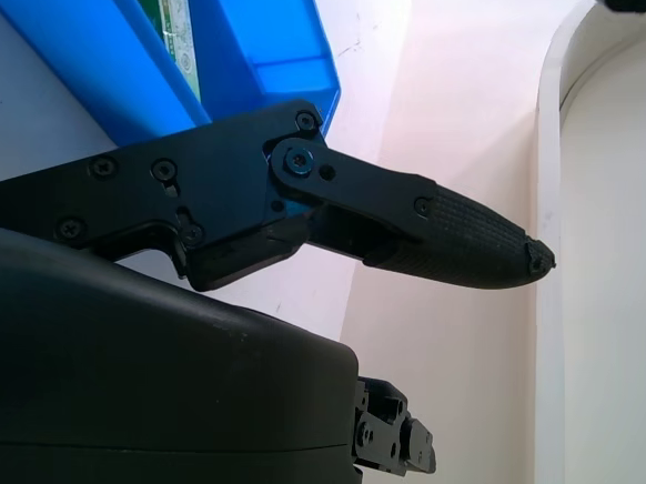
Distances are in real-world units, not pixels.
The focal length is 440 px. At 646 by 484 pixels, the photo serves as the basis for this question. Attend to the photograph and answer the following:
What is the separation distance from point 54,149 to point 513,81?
22.60 inches

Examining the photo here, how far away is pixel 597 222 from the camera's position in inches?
18.39

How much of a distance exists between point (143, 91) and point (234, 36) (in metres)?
0.140

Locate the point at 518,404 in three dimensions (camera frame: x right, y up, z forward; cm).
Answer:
(19.6, -16.2, 43.2)

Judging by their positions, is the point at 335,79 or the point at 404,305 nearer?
the point at 335,79

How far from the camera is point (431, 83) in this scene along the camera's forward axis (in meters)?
0.636

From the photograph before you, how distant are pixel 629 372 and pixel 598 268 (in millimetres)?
106

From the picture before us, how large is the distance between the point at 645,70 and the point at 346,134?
1.179 ft

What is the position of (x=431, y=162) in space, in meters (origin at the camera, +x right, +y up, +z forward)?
(0.147, 0.107, 0.588)

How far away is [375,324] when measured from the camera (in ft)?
1.700

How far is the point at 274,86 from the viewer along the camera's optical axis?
0.333m

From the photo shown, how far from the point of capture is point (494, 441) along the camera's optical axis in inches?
16.90

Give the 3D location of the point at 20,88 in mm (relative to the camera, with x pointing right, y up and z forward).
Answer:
(-132, 67, 190)

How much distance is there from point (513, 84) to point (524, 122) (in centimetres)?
6.4

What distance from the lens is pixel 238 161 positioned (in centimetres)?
8.2

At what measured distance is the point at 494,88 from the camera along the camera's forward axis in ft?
1.959

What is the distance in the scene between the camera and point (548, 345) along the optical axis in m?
0.311

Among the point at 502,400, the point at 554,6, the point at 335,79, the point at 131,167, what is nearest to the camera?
the point at 131,167

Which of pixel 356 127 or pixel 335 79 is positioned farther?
pixel 356 127

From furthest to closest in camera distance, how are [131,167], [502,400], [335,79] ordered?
[502,400], [335,79], [131,167]

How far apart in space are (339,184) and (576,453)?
448mm

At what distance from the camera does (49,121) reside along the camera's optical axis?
0.203 m

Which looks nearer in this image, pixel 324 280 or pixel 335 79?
pixel 335 79
